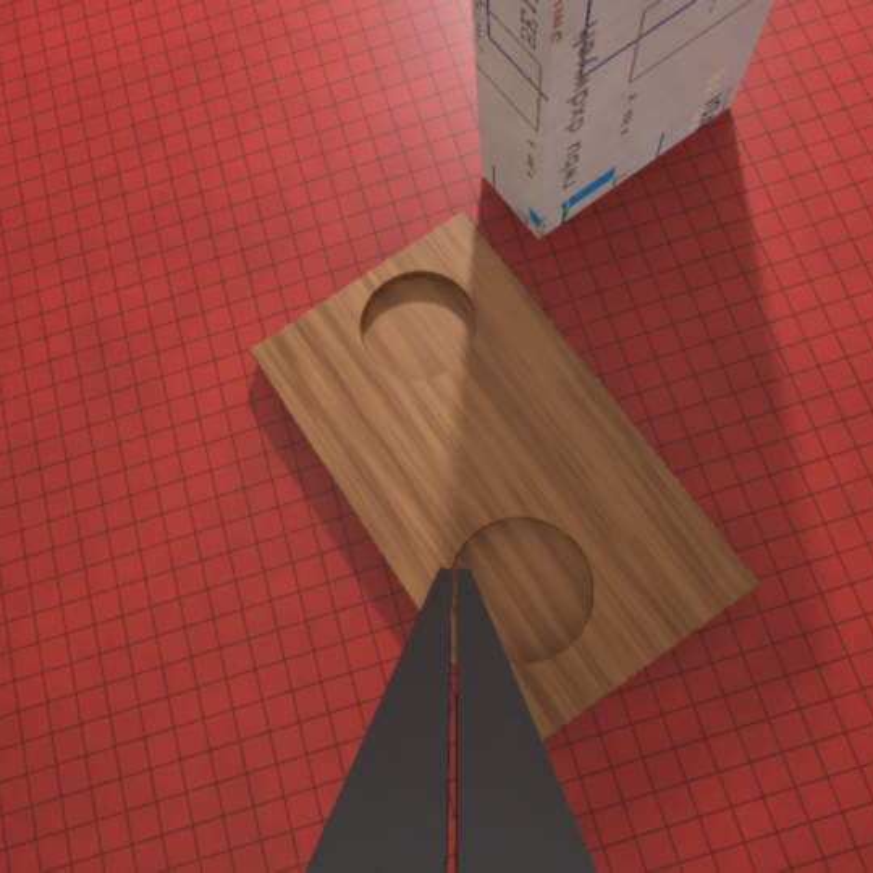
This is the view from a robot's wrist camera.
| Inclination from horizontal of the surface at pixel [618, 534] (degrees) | 0 degrees |
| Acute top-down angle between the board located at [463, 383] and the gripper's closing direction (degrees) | 55 degrees |
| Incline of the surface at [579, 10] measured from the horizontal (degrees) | 90 degrees |
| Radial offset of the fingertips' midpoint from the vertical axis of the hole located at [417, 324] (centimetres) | 9.6 cm |
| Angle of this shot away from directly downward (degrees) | 16 degrees |
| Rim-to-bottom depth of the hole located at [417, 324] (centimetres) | 0.6 cm |
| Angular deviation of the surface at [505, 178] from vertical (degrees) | 0 degrees |
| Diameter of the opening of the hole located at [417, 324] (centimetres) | 3.8 cm |
